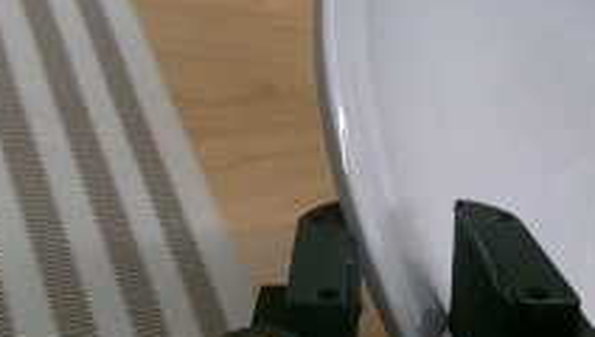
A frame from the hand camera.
1. what is distance of the point at column 515, row 57 to the camera
Around 199 mm.
2. How far away from the viewer does the plate seen at column 543, row 119 sit?
Around 196 mm.
3. What's the 3D distance the point at column 515, row 57 to the plate seen at column 543, row 119?
Around 22 mm.
4. What is the Euclidean distance between the point at column 158, row 251 and the point at column 506, row 279?
Around 165 mm.
5. Quick one: depth of the point at column 506, row 279?
Around 75 mm.
6. Taking depth into account, what's the distance between the point at column 43, row 327 and the point at column 7, row 23?
Around 120 mm.
7. Give me the difference in range between the point at column 7, row 23 and the point at column 517, row 161, the first being farther.
Around 58 mm.
8. the depth at the point at column 568, row 214?
Around 183 mm.
